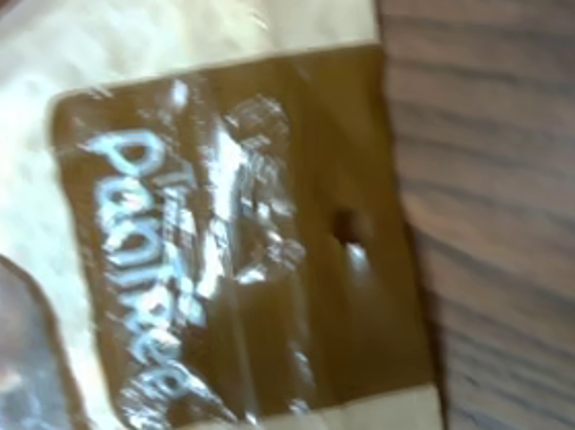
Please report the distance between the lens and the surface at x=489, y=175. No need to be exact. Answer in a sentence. The range from the camera to the surface at x=489, y=175 is 0.12 meters.
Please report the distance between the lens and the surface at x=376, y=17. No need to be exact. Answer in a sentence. The range from the camera to the surface at x=376, y=17 is 0.13 meters.
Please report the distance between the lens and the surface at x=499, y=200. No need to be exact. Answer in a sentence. The range from the camera to the surface at x=499, y=200 is 0.12 meters.
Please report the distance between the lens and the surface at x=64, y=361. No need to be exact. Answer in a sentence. The range from the camera to the surface at x=64, y=361 is 0.15 meters.
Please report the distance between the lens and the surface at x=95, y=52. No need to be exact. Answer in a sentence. The range from the camera to the surface at x=95, y=52 is 0.13 meters.
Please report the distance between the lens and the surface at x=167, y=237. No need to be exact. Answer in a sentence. The range from the camera to the surface at x=167, y=237 is 0.13 meters.
